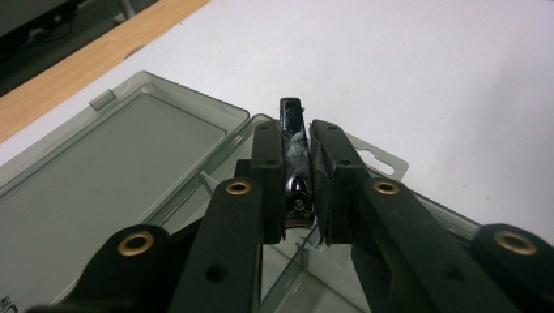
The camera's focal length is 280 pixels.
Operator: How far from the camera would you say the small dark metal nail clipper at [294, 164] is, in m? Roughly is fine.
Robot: Along the camera's viewing axis, the small dark metal nail clipper at [294, 164] is 0.09 m out.
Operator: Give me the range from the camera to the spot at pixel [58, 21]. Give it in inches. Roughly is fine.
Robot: The spot at pixel [58, 21] has a depth from the camera of 63 in.
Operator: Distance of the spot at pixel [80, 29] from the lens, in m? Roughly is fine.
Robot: The distance between the lens and the spot at pixel [80, 29] is 1.60 m.
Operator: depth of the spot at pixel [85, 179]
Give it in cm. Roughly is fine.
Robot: From where the picture was taken, the spot at pixel [85, 179] is about 20 cm away.
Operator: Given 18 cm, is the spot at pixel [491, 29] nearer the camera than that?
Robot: no
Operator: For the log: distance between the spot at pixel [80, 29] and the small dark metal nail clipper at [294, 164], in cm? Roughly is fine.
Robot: The actual distance between the spot at pixel [80, 29] and the small dark metal nail clipper at [294, 164] is close to 202 cm.
